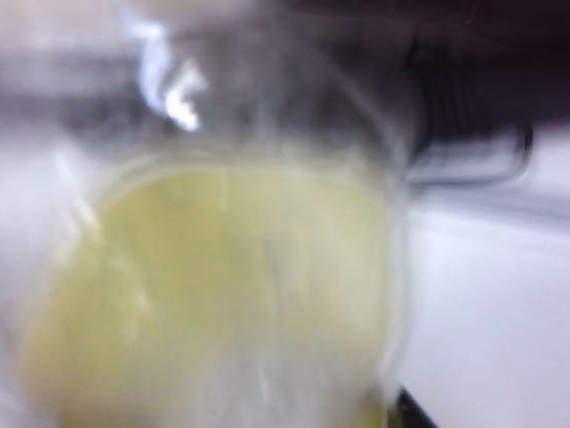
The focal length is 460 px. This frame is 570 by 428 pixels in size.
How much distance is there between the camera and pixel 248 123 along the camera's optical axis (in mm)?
262

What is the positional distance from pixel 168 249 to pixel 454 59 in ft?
0.602

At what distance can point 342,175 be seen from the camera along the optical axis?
24.1 centimetres

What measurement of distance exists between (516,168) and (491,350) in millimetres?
107

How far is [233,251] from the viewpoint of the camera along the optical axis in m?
0.213

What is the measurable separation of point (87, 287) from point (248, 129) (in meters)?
0.116

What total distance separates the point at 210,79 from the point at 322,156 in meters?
0.091

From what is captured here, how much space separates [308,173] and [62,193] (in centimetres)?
13.2

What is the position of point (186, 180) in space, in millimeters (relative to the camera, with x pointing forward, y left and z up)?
(246, 52, 18)

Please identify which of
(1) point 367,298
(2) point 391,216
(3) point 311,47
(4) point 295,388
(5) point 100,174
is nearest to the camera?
(4) point 295,388

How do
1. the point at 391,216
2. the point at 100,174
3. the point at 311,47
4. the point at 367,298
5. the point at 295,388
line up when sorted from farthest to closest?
the point at 311,47, the point at 100,174, the point at 391,216, the point at 367,298, the point at 295,388

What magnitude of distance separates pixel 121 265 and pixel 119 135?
9.6 centimetres

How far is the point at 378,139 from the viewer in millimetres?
249

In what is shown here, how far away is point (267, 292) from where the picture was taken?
19.7 cm

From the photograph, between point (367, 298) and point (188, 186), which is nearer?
point (367, 298)

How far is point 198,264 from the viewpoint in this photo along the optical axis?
0.684 feet

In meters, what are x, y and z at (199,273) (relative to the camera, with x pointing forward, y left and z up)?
(0.205, 0.037, -0.026)

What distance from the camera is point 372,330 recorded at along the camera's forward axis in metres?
0.180

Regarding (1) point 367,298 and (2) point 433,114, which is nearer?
(1) point 367,298

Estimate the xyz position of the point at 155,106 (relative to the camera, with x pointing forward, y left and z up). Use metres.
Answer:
(0.275, 0.076, 0.063)

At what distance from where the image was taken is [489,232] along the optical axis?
0.679ft

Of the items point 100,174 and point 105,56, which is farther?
point 105,56

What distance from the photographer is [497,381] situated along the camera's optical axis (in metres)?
0.159
